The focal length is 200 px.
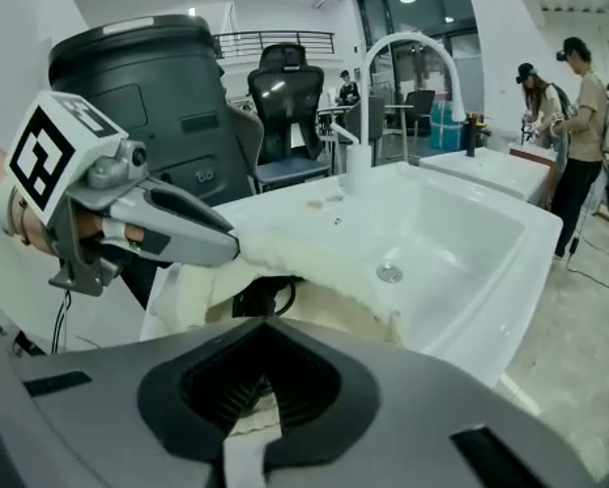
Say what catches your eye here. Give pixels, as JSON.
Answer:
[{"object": "cord", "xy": [263, 300]}, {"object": "bag", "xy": [329, 247]}]

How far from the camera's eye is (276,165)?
1.046 metres

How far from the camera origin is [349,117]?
149.9 centimetres

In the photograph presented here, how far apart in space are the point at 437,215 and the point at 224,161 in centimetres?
62.9

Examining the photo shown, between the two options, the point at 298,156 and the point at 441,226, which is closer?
the point at 441,226

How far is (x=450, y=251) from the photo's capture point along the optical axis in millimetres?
459

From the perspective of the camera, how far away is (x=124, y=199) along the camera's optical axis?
0.100 meters

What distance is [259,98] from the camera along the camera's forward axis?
0.966 meters

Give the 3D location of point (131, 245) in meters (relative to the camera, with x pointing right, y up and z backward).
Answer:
(-0.123, -0.004, -0.110)

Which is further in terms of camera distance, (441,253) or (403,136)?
(403,136)

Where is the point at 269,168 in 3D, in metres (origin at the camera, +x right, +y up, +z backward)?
(-0.178, 0.404, -0.990)

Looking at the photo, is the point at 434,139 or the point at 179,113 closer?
the point at 179,113

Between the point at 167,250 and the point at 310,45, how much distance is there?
22.781 ft

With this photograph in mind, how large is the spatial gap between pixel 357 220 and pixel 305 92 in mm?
1064

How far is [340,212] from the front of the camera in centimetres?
42.9

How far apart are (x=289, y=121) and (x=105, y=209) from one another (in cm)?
128.4

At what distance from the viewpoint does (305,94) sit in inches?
41.22

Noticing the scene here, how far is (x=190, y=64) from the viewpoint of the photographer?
14.17 inches
